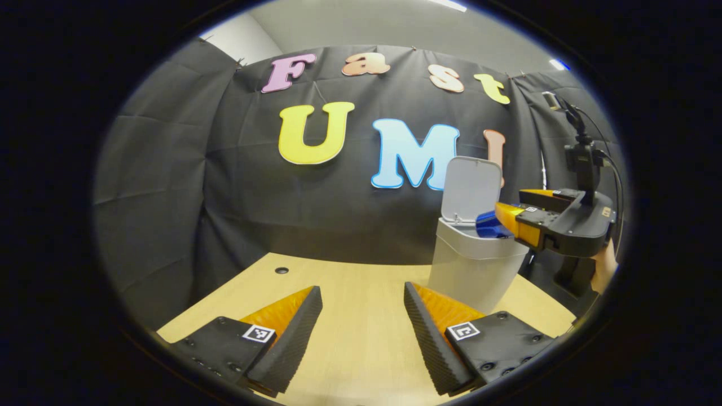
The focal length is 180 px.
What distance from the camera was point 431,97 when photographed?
637mm

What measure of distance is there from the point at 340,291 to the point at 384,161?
584 millimetres

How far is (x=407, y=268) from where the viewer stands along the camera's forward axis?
0.74 m

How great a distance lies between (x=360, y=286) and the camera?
599mm

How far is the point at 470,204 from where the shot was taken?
0.47 m

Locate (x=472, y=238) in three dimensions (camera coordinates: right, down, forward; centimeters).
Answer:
(22.4, 6.8, 30.4)

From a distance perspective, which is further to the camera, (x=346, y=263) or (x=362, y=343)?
(x=346, y=263)

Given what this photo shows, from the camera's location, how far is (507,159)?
0.62 meters

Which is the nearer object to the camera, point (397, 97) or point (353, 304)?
point (353, 304)

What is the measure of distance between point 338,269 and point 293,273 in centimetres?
19.5

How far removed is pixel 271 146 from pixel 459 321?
2.846 ft

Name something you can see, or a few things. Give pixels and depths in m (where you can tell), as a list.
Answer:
- tabletop (361, 281): 0.630 m
- blue pop can (489, 224)
- garbage bin (480, 264): 0.298 m

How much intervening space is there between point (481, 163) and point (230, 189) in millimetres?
1060

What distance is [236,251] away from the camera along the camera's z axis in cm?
79.6

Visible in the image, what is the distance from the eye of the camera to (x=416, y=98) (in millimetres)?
646

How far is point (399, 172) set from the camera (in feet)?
2.32

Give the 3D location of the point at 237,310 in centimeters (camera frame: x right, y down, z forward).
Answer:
(-36.0, 34.1, 35.2)
